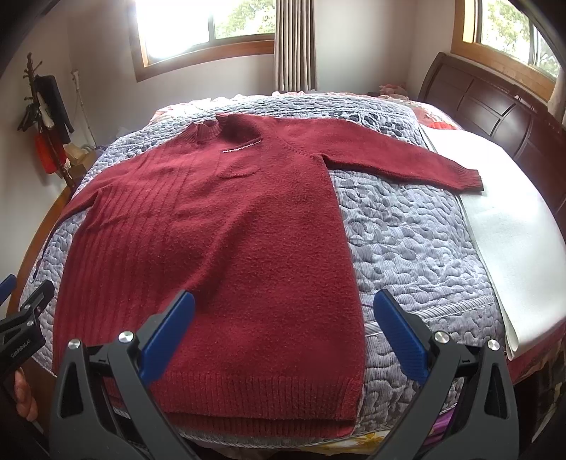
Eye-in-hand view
depth check: the grey quilted bedspread at (410, 241) beyond pixel (393, 293)? Yes or no?
Answer: Yes
please estimate depth for the dark red knit sweater at (219, 226)
(Unit: cm)
Answer: 28.8 centimetres
How far does pixel (426, 100) lie from the point of view of this shot, in cm?
Answer: 113.5 centimetres
Which is at less depth: pixel (356, 164) or pixel (444, 293)?
Answer: Pixel (444, 293)
depth of pixel (178, 183)
(Unit: cm)
Answer: 35.3 centimetres
What distance separates pixel (294, 316) from the camera, in cm?
Answer: 21.2 centimetres
Please determine how far apart pixel (280, 344) and the dark red knit sweater at (219, 226) are. (Unit: cm)
Answer: 17.2 centimetres
What's the distance to pixel (280, 344) from the camera position, in cm?
Answer: 19.8 centimetres
